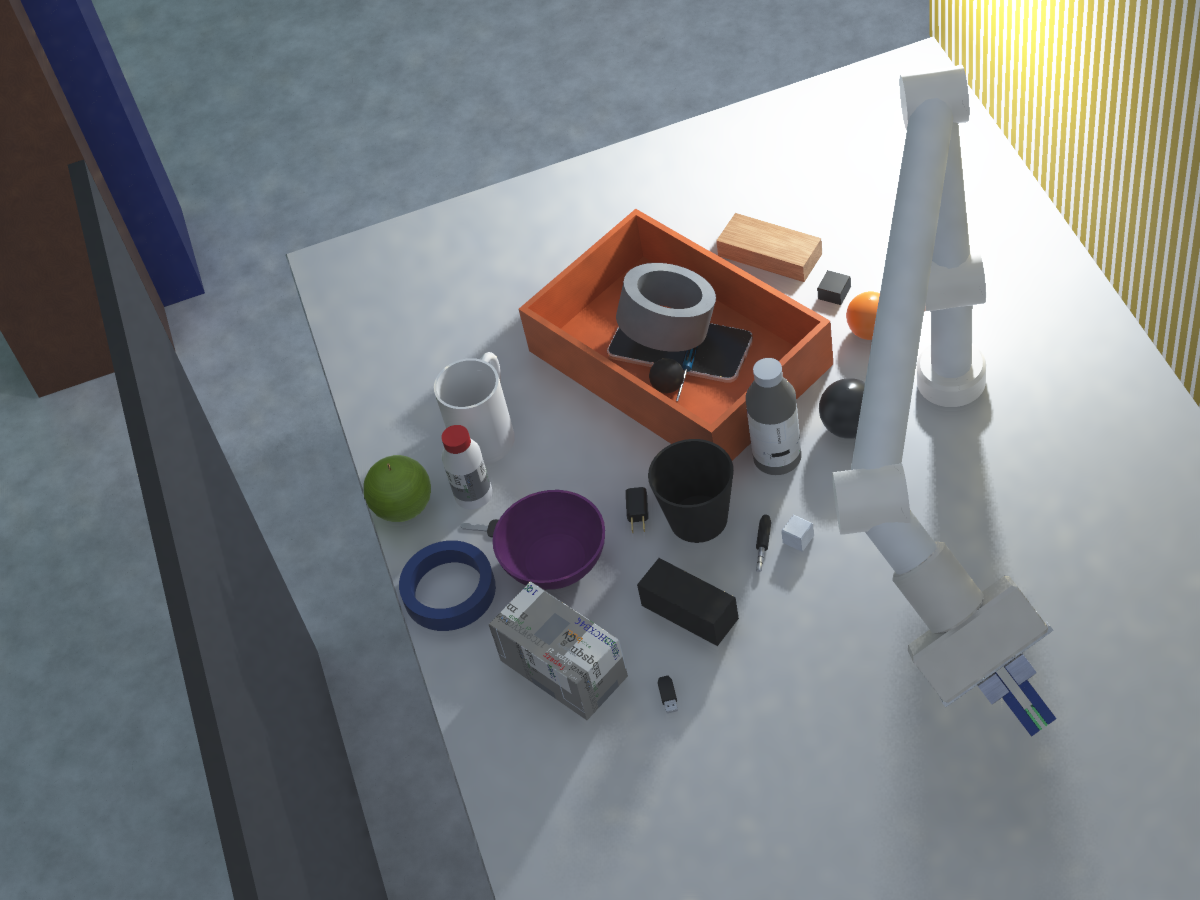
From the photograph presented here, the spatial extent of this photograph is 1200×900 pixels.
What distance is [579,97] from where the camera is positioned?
3.843 m

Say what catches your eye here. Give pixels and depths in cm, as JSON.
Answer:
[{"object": "block", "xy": [834, 287], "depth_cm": 226.9}]

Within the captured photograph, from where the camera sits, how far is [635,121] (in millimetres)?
3777

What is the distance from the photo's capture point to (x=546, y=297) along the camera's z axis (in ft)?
7.412

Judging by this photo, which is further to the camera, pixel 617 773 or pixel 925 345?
pixel 925 345

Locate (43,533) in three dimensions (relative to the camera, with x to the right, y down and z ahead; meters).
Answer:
(-0.959, 0.144, 3.345)

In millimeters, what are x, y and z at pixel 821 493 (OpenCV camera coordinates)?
(241, 47, 2113)

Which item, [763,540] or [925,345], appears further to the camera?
[925,345]

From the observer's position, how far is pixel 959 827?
1849 millimetres

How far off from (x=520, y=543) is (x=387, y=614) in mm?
1070

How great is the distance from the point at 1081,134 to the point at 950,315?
0.952 feet

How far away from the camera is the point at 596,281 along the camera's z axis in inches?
91.28

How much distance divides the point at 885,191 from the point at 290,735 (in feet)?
3.204

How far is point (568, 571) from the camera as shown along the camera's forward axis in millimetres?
2092

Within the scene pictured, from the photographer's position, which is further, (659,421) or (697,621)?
(659,421)

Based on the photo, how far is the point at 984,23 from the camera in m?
2.347

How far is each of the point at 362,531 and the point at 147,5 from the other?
1.586 meters

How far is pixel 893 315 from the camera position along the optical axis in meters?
1.838
